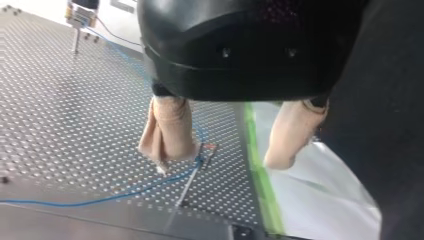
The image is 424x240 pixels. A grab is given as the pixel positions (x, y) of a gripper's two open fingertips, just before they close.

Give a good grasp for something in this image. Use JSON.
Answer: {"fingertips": [[186, 163], [202, 173]]}

